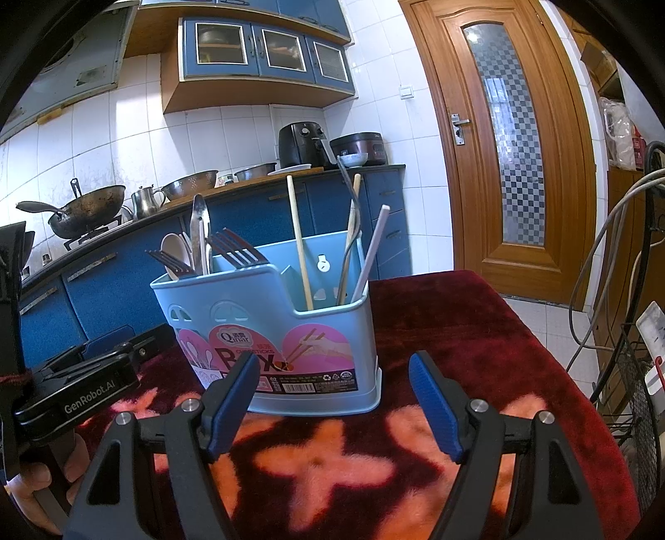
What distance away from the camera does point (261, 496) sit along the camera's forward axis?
0.422 feet

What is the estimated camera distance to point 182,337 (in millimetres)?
202

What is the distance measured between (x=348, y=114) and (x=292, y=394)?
175.0cm

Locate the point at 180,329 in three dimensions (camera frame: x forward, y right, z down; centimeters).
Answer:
(20.0, -13.9, 3.7)

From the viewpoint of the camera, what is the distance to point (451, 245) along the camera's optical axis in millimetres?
1402

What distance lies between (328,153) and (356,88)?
723mm

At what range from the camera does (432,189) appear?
133.1 cm

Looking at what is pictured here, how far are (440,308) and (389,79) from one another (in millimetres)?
1532

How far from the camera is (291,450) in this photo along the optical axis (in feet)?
0.555

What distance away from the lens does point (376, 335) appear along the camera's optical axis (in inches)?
12.10

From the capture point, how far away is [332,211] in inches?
40.00

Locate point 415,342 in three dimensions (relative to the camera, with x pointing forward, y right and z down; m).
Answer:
(0.275, 0.094, 0.062)

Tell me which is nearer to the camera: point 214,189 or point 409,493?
point 409,493

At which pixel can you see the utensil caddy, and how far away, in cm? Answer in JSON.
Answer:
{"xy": [291, 332], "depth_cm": 17.3}

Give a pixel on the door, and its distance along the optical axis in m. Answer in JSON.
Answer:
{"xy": [520, 146], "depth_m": 0.879}

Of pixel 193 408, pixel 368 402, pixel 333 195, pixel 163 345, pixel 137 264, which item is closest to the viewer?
pixel 193 408

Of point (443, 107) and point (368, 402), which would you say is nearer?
point (368, 402)

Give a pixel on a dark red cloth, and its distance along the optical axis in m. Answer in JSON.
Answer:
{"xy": [449, 328], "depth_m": 0.282}

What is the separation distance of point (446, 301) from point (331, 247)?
21.9cm

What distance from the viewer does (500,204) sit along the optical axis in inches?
43.06
